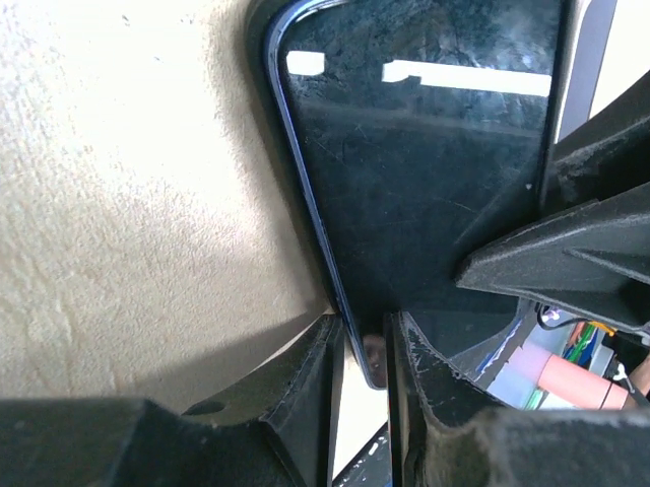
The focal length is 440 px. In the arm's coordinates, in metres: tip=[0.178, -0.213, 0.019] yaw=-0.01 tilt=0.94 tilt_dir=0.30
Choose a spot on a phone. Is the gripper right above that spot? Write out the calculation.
Phone: pixel (413, 83)
Where the gripper would land: (366, 321)
Offset right in the image ≈ 0.009 m
Offset up in the image ≈ 0.077 m
Image right, in the arm's axes = (cos(yaw), sin(yaw)) = (cos(-0.01), sin(-0.01)) = (1.000, -0.010)
Image up, in the arm's axes = (-sin(yaw), cos(yaw)) = (0.010, 1.000)
Move = offset right × image right + offset up × image up = 0.009 × (1.000, -0.010) + 0.077 × (0.010, 1.000) = (0.010, 0.077) m
New position = tip + move = (0.178, -0.213) + (0.010, 0.077) = (0.188, -0.136) m
Length of the move = √(0.010² + 0.077²) = 0.078 m
Lined up (within 0.02 m)? 0.078 ≥ 0.02, so no
